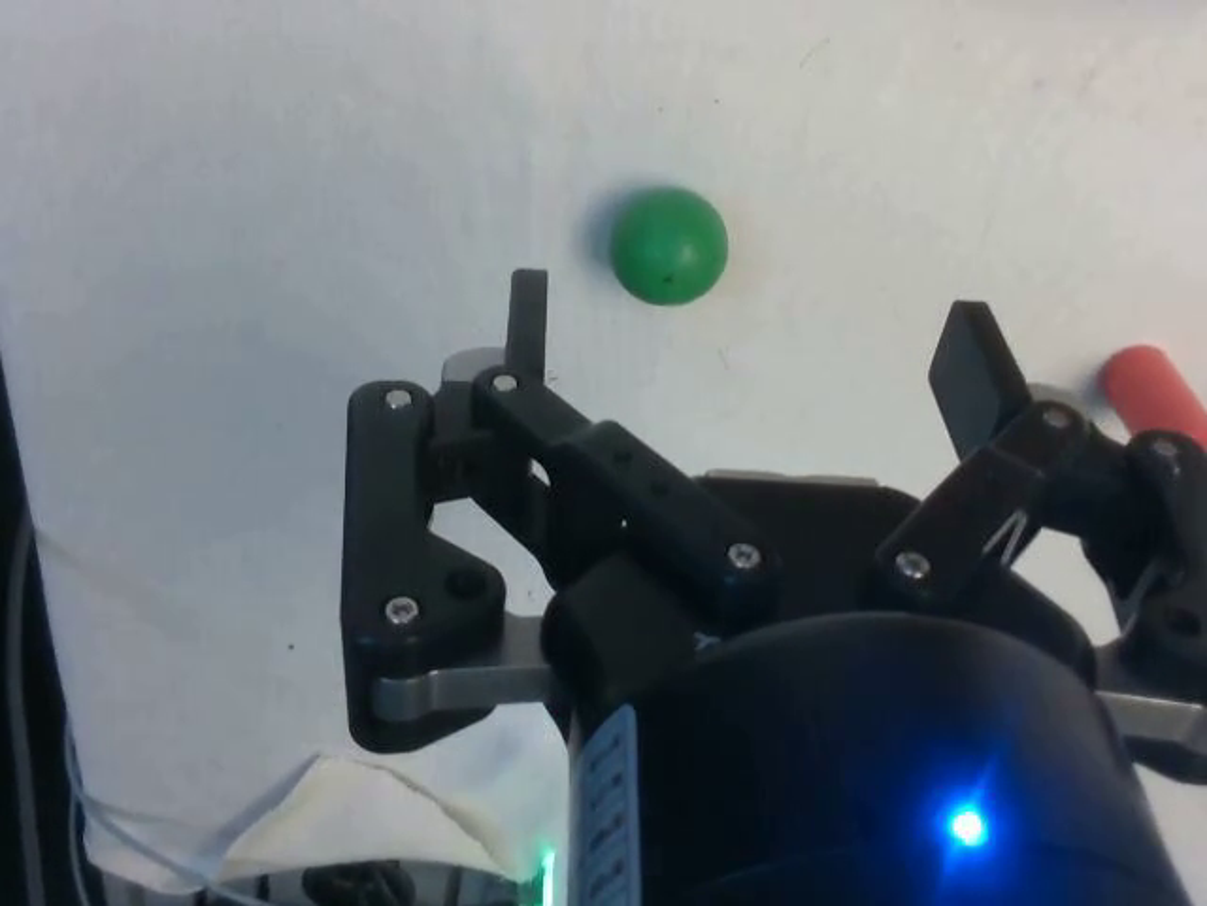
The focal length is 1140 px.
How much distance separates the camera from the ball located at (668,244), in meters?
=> 0.410 m.
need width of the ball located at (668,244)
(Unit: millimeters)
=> 43 mm.
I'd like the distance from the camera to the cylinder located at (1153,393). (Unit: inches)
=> 18.1 in.
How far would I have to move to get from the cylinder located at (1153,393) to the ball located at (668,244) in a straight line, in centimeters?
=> 20.7 cm.
